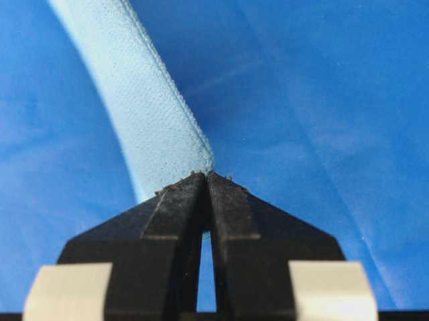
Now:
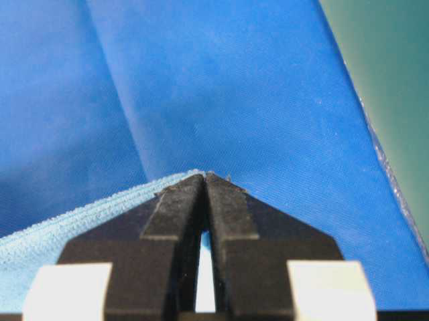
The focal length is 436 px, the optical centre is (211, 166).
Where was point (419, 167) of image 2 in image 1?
out of view
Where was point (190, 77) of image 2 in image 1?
out of view
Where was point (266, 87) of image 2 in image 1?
out of view
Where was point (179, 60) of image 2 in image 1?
out of view
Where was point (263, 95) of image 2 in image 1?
out of view
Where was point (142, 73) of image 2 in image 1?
out of view
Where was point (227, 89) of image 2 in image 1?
out of view
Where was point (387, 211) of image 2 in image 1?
out of view
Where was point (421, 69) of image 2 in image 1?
out of view
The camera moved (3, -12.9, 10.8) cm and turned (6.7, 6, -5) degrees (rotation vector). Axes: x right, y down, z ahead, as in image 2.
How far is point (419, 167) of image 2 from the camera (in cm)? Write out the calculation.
Match in image 1: out of view, so can't triangulate
Depth ≈ 29.4 cm
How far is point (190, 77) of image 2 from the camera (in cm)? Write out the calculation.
Match in image 1: out of view, so can't triangulate
Depth ≈ 28.6 cm
